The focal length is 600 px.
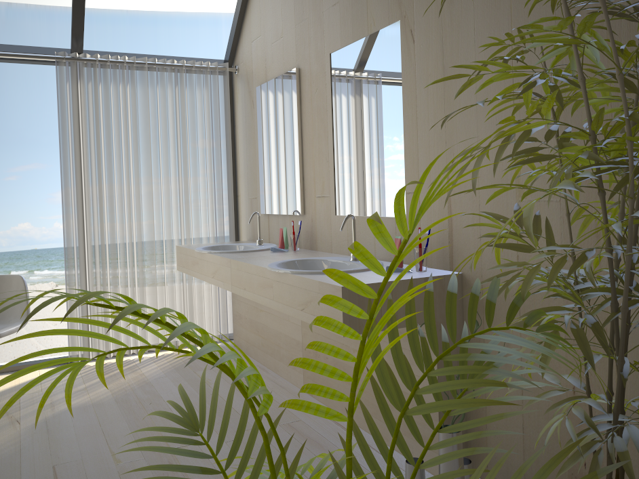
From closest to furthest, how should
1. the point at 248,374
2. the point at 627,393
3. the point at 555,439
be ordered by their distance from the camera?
the point at 248,374, the point at 627,393, the point at 555,439

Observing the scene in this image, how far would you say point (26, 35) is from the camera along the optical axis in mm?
12939

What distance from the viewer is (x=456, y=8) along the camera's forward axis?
224 centimetres

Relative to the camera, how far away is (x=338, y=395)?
2.37 feet

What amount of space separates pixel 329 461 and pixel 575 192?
1.68 metres

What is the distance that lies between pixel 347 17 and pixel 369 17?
210mm

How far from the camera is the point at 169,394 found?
342 cm

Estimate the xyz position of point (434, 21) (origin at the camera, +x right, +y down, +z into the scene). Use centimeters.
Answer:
(46, -87, 236)

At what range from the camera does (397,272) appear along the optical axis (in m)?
2.37

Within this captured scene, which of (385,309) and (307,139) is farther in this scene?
(307,139)

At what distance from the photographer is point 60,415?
10.3ft

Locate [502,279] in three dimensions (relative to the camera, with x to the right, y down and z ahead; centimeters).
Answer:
(65, 14, 214)

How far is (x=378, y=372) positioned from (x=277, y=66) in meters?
3.21

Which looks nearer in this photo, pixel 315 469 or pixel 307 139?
pixel 315 469

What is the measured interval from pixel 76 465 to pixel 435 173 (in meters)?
1.92

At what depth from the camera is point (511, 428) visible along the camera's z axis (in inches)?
84.9

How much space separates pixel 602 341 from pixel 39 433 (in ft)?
8.94

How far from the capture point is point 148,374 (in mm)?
3826

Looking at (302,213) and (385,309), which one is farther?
(302,213)

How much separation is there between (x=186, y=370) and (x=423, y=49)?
2.53m

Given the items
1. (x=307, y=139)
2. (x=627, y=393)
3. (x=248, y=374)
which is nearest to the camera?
(x=248, y=374)

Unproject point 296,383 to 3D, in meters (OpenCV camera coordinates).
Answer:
(-0.13, 0.82, 3.48)

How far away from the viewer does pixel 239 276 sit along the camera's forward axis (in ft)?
10.0
